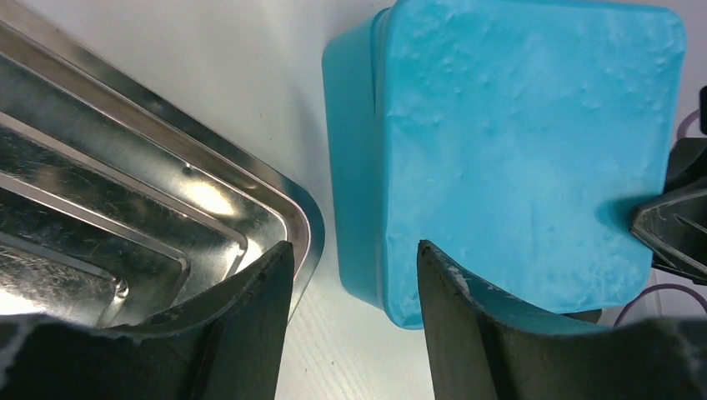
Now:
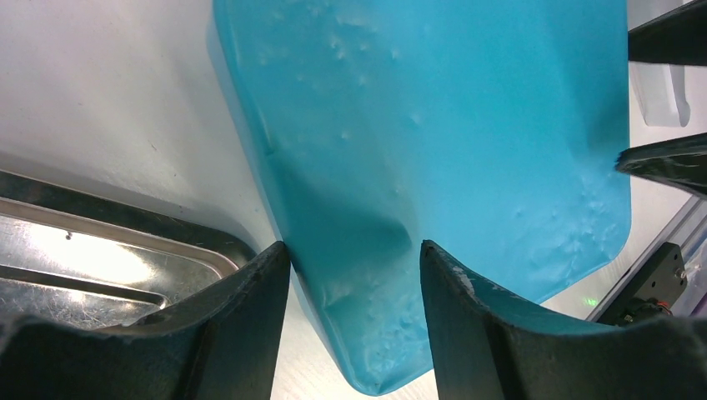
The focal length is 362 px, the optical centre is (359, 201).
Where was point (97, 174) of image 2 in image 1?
[219, 125]
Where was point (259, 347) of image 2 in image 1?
on the gripper
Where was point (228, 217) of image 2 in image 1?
[299, 179]
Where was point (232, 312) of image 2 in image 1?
on the gripper
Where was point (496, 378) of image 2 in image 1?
on the gripper
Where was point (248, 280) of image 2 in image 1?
on the gripper
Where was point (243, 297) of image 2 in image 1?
on the gripper
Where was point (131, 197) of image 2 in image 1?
[238, 148]
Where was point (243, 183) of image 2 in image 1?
[312, 156]
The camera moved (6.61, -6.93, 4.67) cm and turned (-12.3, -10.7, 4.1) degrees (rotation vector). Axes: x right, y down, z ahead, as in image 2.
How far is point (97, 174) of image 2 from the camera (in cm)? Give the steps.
Same point in image 1: (219, 125)
Lens distortion: small
With the camera's turn undone = (219, 125) rotated by (12.3, 10.7, -4.1) degrees = (278, 54)
Disparity in x = 278 - 97 = 181 px
Pixels from centre = 278 - 359 = -81 px
Depth = (focal length × move right - pixels from centre × move ahead) / disparity = (362 × 6.61 - (-81) × 4.67) / 181 = (2392.82 - (-378.27)) / 181 = 2771.09 / 181 = 15.3 cm
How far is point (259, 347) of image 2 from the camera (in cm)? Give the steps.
Same point in image 1: it moves with the camera, so can't triangulate
Depth by eye ≈ 10.0 cm
